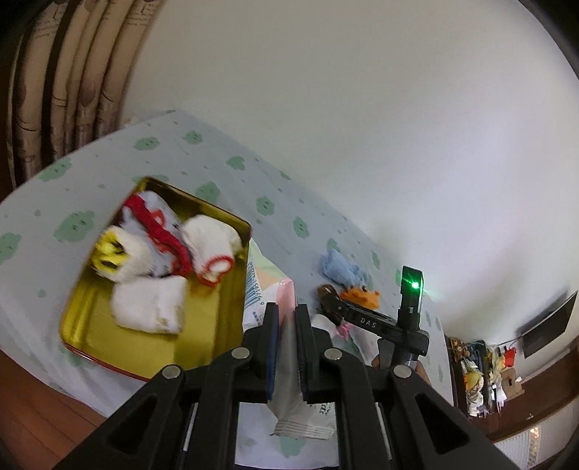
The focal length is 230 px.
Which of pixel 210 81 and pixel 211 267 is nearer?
pixel 211 267

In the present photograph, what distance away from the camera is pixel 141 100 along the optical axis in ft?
1.637

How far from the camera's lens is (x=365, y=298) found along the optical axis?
40.2 centimetres

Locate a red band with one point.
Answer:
(157, 230)

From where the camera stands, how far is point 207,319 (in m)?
0.251

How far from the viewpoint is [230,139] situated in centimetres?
54.8

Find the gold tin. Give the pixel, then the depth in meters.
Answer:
(201, 340), 0.230 meters

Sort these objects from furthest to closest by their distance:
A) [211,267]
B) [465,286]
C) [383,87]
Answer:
[465,286] > [383,87] > [211,267]

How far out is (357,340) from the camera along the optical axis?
0.375 metres

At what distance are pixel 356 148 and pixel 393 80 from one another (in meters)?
0.203

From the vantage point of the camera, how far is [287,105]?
1.562 feet

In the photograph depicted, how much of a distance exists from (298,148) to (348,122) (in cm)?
14.1

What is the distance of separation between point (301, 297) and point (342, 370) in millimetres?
310

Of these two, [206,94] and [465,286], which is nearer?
[206,94]

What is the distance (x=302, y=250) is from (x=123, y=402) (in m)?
0.389

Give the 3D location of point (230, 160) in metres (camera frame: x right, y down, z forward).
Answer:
(-0.134, -0.172, 0.488)

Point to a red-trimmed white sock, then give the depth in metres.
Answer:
(212,249), 0.258 metres

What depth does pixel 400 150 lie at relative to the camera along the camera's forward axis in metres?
0.482

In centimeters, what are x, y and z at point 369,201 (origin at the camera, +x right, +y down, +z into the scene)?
(21.9, -9.5, 59.0)

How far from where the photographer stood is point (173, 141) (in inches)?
16.33

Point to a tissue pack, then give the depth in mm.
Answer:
(290, 366), 90 mm
